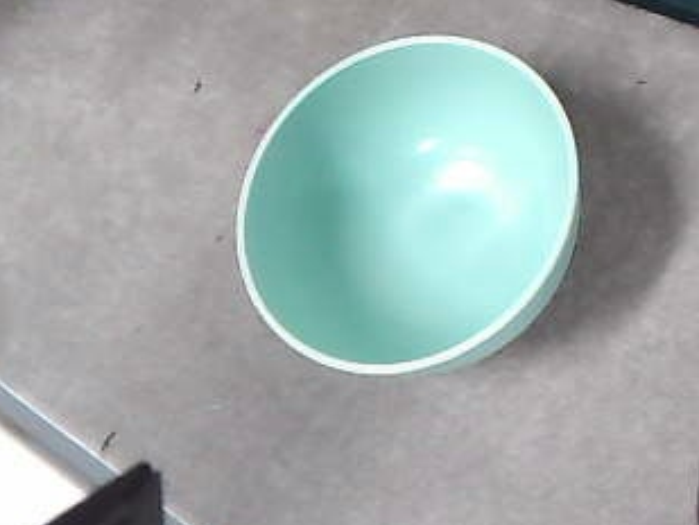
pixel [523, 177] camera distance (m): 0.363
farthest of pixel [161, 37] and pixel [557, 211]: pixel [161, 37]
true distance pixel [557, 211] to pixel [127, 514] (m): 0.251
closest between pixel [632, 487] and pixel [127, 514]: pixel [127, 514]
